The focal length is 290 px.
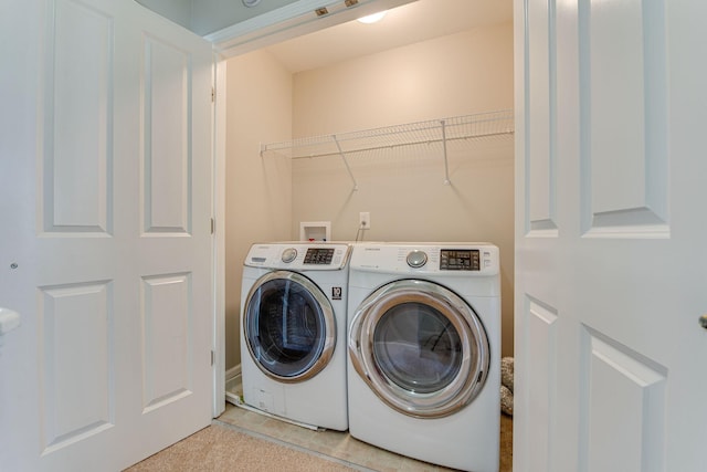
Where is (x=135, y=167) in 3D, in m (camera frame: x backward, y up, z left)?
(-1.21, 0.29, 0.91)

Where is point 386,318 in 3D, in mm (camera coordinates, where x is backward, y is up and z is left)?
(-1305, -373, -147)

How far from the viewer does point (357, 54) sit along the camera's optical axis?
2.23 metres

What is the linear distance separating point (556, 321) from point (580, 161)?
365 millimetres

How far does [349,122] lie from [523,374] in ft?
6.51

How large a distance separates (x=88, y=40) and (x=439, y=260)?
1.60 metres

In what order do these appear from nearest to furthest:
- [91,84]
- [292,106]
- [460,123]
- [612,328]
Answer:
[612,328], [91,84], [460,123], [292,106]

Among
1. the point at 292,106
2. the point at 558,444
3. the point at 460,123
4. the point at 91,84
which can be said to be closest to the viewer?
the point at 558,444

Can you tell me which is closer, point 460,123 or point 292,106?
point 460,123

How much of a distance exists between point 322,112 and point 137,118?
1.42 m

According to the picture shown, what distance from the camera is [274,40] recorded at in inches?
59.2

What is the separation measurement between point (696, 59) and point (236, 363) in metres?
2.23

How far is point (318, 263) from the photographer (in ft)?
4.70

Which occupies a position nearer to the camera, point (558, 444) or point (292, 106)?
point (558, 444)

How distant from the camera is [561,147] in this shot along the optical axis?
2.13 feet

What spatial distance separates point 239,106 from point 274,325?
145 cm

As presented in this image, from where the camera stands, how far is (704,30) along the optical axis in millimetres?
334

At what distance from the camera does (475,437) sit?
3.78 ft

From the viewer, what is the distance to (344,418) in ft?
4.61

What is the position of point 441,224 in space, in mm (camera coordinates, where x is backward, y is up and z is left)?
(-2004, 76, -608)

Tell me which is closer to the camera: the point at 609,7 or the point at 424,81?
the point at 609,7

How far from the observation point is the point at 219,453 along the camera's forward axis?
130cm

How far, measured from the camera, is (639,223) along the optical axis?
426 mm
